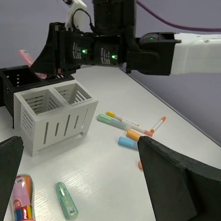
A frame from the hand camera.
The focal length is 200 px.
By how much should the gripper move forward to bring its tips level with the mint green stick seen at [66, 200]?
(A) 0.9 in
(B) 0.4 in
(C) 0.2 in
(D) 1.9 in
(D) 1.9 in

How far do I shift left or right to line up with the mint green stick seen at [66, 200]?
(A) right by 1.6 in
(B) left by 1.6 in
(B) left by 1.6 in

